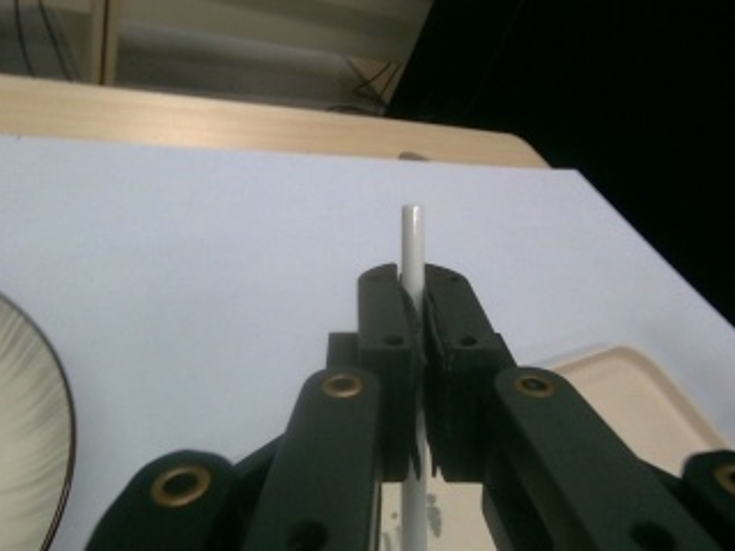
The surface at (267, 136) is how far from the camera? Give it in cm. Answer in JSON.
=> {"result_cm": 44.8}
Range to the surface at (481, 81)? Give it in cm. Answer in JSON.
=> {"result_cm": 145.6}
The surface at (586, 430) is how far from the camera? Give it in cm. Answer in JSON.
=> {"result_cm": 6.2}
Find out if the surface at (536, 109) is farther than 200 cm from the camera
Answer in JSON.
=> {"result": false}
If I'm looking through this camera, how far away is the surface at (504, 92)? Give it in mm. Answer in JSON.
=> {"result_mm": 1395}
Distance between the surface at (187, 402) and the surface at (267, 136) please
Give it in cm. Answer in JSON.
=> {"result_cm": 28.4}
